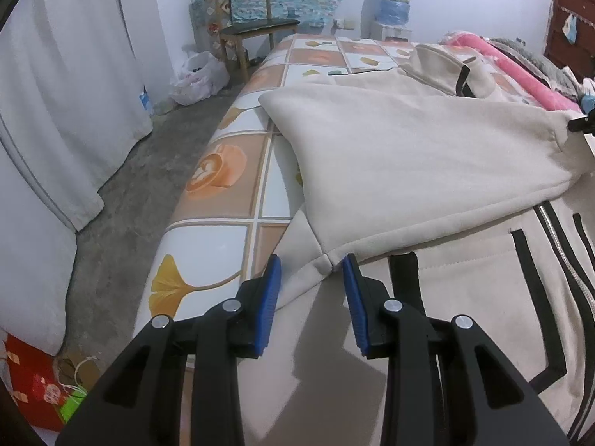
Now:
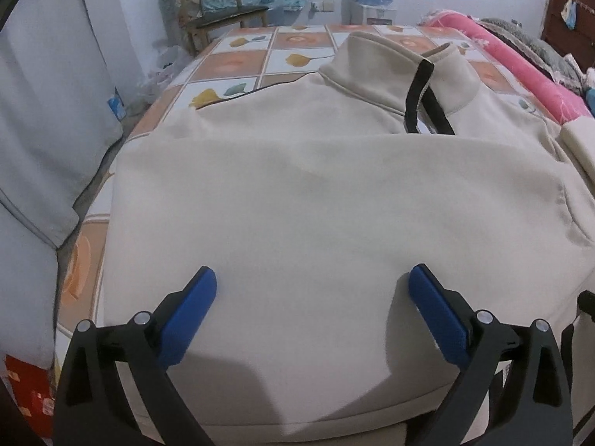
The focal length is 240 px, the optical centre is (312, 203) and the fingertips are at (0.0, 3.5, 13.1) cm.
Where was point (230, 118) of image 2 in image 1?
[351, 84]
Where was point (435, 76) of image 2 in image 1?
[470, 76]
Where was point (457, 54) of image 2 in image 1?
[481, 64]
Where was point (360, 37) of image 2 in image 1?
[425, 48]
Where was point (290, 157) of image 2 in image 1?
[402, 100]
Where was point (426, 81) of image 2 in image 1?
[465, 79]
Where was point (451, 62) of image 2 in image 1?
[478, 68]
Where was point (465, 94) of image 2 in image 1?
[487, 90]
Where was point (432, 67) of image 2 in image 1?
[469, 70]
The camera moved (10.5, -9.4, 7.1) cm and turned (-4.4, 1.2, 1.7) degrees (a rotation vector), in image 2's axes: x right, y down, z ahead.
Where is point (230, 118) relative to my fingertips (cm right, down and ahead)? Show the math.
Same point in image 1: (351, 84)
Lens distortion: too large to triangulate
Depth ≈ 18.0 cm
Right of the camera ≈ -6.7 cm
Down from the camera ≈ -6.9 cm
From the fingertips = (right, down, depth) - fingertips = (-6.7, -6.9, 18.0) - (0.0, 3.5, 13.1) = (-6.7, -10.4, 4.9) cm
Between the fingers? no
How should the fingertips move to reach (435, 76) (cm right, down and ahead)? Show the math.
Same point in image 1: (470, 76)
Lens distortion: too large to triangulate
Depth ≈ 17.4 cm
Right of the camera ≈ 11.2 cm
Down from the camera ≈ -11.5 cm
From the fingertips = (right, down, depth) - fingertips = (11.2, -11.5, 17.4) - (0.0, 3.5, 13.1) = (11.2, -15.0, 4.3) cm
Between the fingers? no
